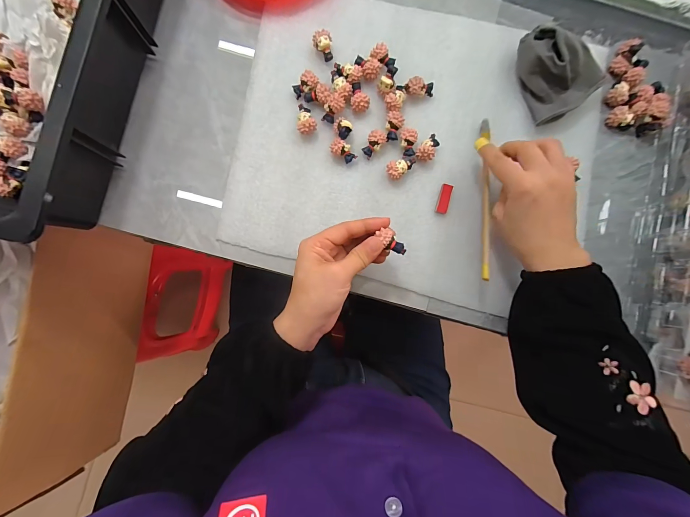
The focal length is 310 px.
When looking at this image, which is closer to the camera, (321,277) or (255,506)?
(255,506)

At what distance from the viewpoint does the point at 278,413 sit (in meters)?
0.25

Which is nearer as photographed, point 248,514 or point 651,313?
point 248,514

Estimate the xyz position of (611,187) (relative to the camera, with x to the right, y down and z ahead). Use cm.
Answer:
(31.3, -8.3, 36.1)

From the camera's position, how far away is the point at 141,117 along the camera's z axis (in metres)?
0.34

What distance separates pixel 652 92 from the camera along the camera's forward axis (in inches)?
14.32

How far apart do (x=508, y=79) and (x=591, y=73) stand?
84mm

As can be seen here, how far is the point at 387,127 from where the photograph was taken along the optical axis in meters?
0.34

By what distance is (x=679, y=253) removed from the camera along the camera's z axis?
0.33 m

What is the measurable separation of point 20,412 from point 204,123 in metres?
0.41

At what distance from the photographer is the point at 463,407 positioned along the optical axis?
60.3 centimetres

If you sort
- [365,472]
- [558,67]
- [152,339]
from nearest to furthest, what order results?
1. [365,472]
2. [558,67]
3. [152,339]

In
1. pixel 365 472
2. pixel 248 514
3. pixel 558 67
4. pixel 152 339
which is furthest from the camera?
pixel 152 339

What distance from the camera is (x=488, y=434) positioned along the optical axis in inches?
21.58

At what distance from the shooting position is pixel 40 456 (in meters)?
0.39

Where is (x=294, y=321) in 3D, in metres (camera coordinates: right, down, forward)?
(-0.042, 0.052, 0.255)

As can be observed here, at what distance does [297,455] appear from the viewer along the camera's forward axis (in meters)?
0.23

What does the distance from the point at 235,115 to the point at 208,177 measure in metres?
0.08

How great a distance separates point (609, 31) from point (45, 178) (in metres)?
0.62

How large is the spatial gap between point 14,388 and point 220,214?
321mm

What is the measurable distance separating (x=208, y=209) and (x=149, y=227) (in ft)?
0.21

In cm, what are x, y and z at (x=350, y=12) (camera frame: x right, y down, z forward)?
(0.7, -28.8, 36.0)

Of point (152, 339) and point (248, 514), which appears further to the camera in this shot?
point (152, 339)
